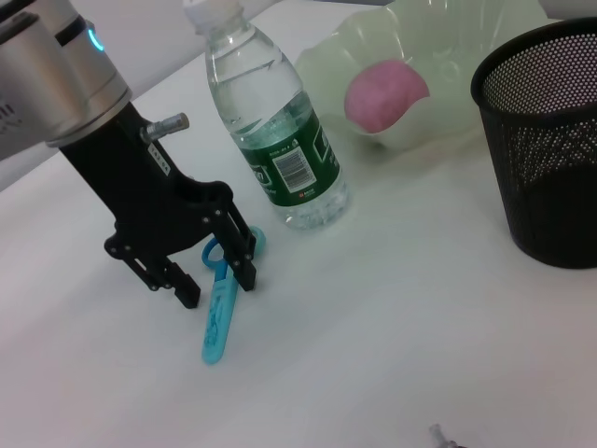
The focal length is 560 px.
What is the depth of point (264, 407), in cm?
32.2
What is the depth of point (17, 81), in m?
0.252
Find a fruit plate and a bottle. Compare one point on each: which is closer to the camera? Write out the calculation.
Fruit plate: at (442, 37), depth ~ 52.3 cm
Bottle: at (262, 102), depth ~ 35.8 cm
Depths: 35.8 < 52.3
Closer to the camera: bottle
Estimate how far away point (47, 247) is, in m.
0.579
